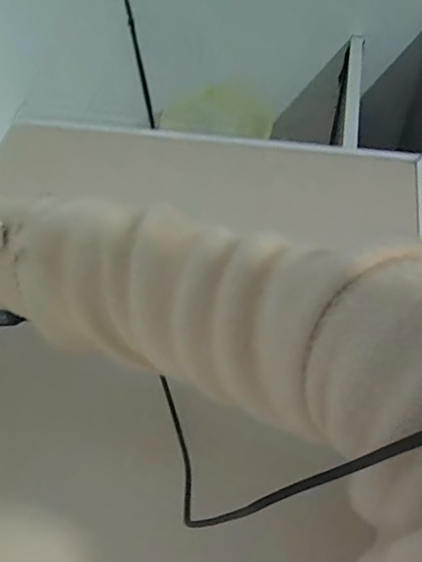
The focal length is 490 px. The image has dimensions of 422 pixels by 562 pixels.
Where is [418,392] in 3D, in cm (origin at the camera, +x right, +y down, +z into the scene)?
(8.2, 4.4, 18.0)

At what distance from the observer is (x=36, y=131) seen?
29.52 inches

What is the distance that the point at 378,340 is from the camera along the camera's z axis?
0.197 metres

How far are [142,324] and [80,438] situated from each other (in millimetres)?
457

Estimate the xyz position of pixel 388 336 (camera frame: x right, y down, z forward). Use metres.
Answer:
(0.074, 0.024, 0.195)

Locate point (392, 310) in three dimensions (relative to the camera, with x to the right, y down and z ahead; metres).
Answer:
(0.078, 0.013, 0.203)

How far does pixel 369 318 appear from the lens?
0.205 m

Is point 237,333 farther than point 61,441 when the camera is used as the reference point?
No

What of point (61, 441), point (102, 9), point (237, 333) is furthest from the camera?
point (102, 9)

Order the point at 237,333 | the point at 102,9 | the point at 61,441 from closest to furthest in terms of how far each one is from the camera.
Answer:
1. the point at 237,333
2. the point at 61,441
3. the point at 102,9

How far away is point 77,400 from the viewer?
707 mm

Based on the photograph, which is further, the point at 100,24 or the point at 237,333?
the point at 100,24

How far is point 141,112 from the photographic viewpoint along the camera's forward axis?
4.254 ft

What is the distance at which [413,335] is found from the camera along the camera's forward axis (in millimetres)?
190

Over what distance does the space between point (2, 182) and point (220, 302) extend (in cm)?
62.1

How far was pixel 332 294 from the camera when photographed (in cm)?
22.4

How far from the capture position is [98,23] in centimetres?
113.0

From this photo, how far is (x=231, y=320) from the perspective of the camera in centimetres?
25.9

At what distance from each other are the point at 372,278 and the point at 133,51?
1100mm

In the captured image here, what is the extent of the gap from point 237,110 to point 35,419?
2.464 ft

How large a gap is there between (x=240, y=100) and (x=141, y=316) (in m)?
0.888

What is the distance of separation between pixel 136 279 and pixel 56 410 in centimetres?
46.2
